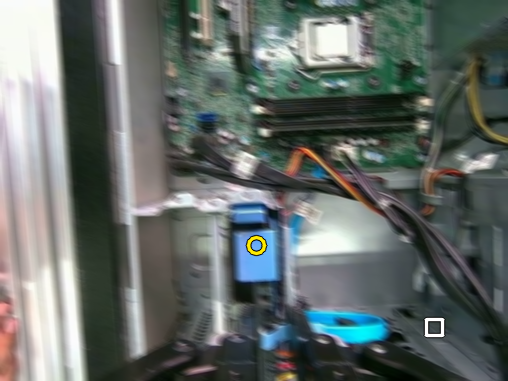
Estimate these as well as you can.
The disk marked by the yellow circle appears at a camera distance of 16cm.
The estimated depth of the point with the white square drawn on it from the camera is 29cm.
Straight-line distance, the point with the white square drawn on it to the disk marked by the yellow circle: 24cm.
